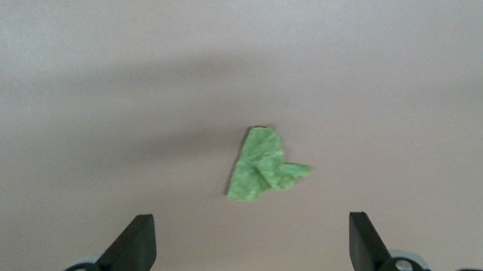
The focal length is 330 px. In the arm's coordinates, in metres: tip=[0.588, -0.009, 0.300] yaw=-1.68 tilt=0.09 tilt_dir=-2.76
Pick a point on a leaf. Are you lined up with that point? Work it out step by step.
Leaf: pixel (260, 170)
Where the gripper would land: (255, 99)
Error right in the image ≈ 0.005 m
Error up in the image ≈ -0.099 m
Image right, in the arm's axes = (cos(yaw), sin(yaw)) = (cos(-1.68), sin(-1.68)) = (-0.109, -0.994)
Image up, in the arm's axes = (-sin(yaw), cos(yaw)) = (0.994, -0.109)
Move = error right × image right + error up × image up = 0.005 × (-0.109, -0.994) + (-0.099) × (0.994, -0.109) = (-0.099, 0.006) m
New position = tip + move = (0.588, -0.009) + (-0.099, 0.006) = (0.489, -0.003) m
Distance to move = √((-0.099)² + 0.006²) = 0.099 m
Lined up (within 0.02 m)? 0.099 ≥ 0.02, so no
